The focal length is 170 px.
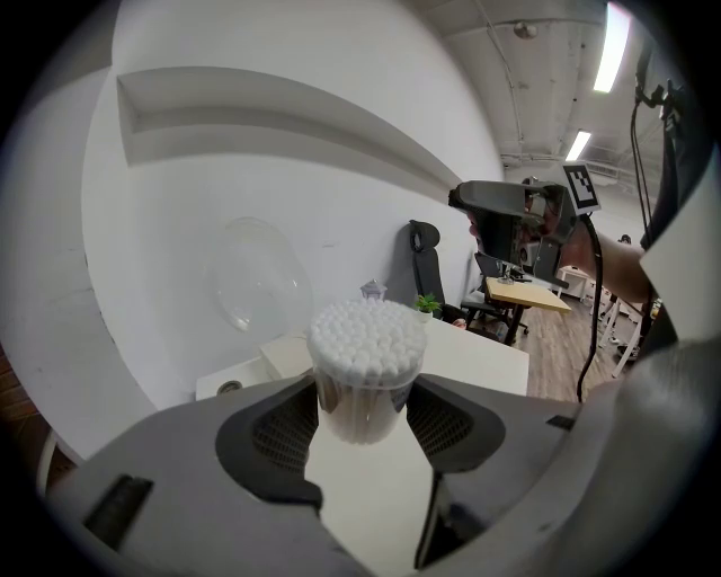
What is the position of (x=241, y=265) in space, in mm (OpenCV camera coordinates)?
(-339, -66, 421)

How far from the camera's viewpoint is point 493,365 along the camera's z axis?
15.22 inches

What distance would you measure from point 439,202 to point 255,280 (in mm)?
1265

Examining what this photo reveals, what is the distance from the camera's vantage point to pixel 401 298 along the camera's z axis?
1030mm

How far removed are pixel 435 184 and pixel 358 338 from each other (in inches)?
51.65

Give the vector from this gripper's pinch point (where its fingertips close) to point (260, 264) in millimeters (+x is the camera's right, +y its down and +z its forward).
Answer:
(-306, -126, 349)

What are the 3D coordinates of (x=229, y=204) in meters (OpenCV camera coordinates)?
(-0.351, -0.224, 0.357)

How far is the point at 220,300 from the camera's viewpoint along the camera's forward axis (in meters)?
0.40

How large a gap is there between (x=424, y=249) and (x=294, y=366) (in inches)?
30.71

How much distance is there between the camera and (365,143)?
58.1cm

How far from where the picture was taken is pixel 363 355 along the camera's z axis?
0.214 ft

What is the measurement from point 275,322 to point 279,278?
5.89 inches

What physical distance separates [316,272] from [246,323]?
0.946ft

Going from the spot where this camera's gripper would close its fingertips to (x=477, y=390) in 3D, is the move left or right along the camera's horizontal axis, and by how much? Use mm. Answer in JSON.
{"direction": "right", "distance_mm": 44}

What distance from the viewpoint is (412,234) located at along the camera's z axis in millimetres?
916

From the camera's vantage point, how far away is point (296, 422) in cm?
6.7

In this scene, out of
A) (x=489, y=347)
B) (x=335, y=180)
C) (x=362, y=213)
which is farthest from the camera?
(x=362, y=213)

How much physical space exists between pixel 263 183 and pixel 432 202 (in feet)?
3.37

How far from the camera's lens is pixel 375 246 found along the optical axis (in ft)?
2.52

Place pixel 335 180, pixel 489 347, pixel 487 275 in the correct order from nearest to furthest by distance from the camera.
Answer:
pixel 489 347
pixel 335 180
pixel 487 275

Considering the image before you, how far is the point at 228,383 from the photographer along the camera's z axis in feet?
1.08

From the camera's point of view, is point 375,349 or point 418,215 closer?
point 375,349

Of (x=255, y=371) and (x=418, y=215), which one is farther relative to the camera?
(x=418, y=215)

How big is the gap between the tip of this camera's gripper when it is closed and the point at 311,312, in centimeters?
54.3

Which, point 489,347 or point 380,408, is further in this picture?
point 489,347

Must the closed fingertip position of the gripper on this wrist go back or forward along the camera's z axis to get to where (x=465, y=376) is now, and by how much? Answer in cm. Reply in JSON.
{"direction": "forward", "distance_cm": 25.6}

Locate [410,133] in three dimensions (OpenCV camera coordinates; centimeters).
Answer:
(19.5, -61.9, 52.3)
